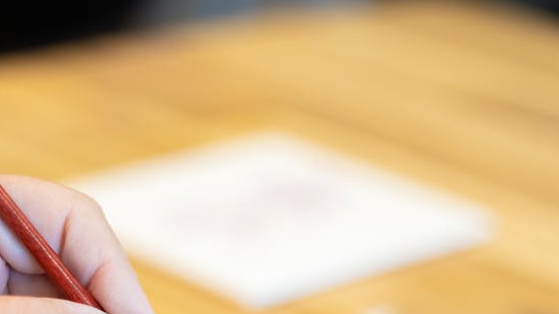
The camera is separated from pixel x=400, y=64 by 1.147 m.
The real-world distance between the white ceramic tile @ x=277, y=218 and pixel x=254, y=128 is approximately 0.135 m.
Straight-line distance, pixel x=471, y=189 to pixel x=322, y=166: 0.069 m.
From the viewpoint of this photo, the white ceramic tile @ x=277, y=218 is 0.908 m away.
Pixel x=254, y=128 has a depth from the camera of 1.031 m.
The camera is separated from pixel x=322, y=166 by 0.973 m.
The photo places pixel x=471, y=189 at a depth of 0.956 m.
